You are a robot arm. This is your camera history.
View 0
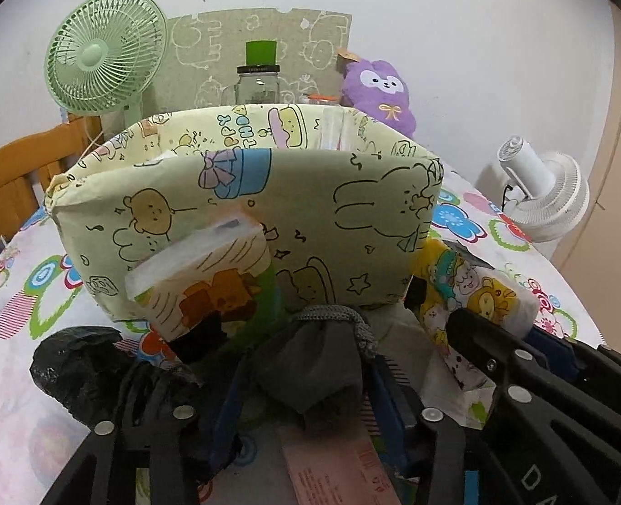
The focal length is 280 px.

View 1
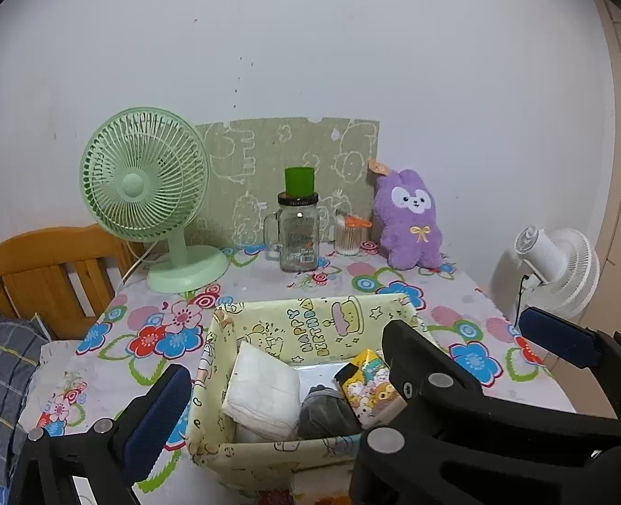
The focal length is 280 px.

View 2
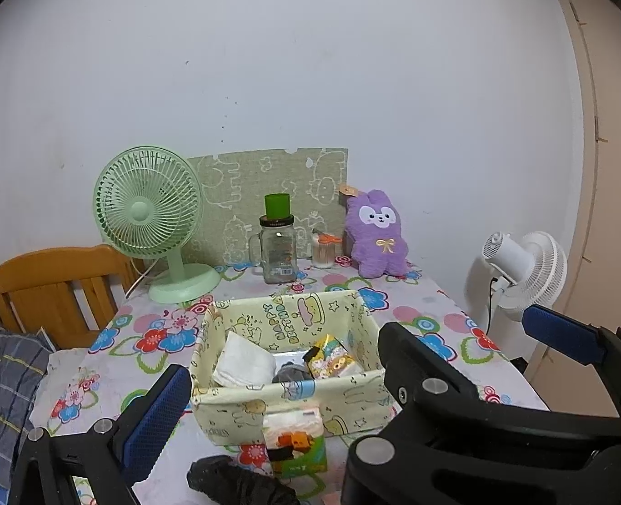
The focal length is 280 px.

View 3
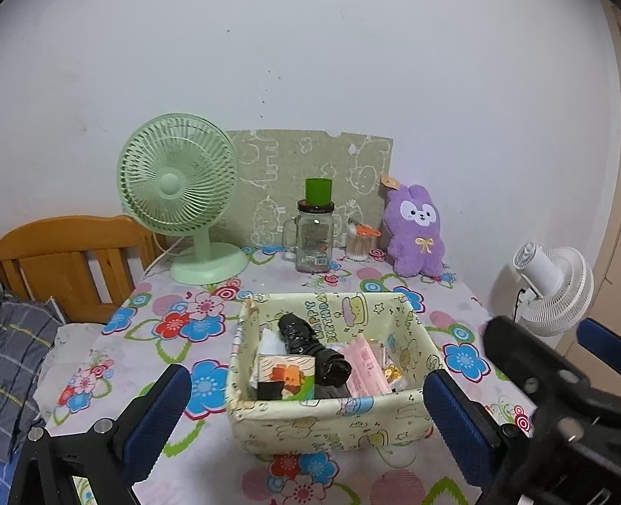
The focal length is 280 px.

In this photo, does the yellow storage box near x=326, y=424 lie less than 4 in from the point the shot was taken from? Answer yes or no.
No
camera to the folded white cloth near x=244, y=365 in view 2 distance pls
11.5 in
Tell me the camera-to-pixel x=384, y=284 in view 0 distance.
6.3 in
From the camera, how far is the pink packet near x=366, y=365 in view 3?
10.5 in
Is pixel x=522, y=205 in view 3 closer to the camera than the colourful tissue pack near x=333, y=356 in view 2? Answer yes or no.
No
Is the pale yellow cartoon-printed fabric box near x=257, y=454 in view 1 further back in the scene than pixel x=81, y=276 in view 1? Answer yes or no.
No
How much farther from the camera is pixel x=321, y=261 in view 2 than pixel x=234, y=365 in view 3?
18.1 in
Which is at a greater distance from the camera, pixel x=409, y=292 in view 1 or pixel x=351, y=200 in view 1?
Pixel x=351, y=200 in view 1
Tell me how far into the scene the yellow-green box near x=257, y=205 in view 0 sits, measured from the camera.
4.6 in
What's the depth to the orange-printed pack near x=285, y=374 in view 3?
9.2 in
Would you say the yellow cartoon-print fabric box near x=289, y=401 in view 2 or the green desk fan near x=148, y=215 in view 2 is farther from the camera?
The green desk fan
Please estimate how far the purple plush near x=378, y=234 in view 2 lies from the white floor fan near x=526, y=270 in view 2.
18.8 in
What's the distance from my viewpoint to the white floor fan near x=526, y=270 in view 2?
24.9 in
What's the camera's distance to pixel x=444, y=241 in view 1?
27.4 in
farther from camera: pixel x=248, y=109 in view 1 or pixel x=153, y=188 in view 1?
Pixel x=248, y=109 in view 1
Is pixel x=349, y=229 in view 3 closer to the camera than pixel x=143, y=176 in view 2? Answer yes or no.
No
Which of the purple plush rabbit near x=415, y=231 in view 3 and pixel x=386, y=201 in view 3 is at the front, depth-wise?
The purple plush rabbit near x=415, y=231 in view 3
